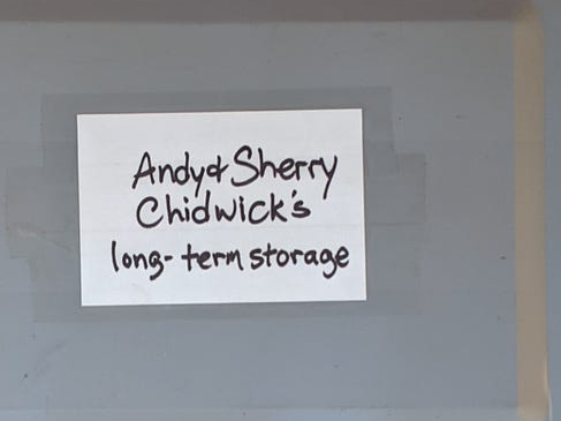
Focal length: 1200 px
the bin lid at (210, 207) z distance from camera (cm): 64
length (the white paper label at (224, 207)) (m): 0.15
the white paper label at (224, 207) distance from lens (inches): 25
